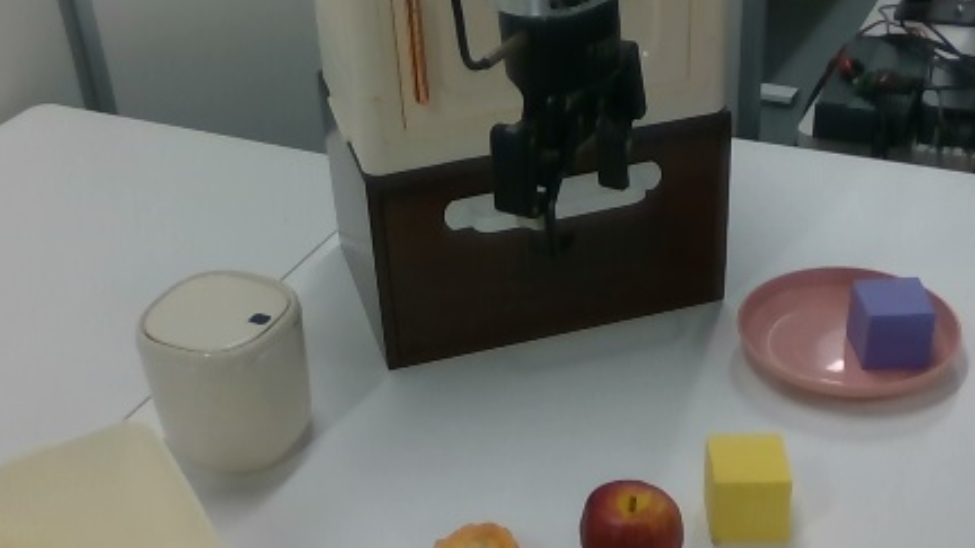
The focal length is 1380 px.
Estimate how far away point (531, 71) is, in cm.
84.2
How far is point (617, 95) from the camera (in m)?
0.953
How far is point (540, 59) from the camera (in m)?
0.835
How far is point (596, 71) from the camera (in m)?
0.840
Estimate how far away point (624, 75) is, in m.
0.925
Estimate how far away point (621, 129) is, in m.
0.929
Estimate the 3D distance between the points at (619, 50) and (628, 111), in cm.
9.6
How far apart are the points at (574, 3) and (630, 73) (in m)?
0.129
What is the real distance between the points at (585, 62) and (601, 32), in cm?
2.0
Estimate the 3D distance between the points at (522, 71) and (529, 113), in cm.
2.9
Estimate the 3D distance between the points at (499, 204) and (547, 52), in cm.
10.1
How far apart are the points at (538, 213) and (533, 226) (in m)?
0.013
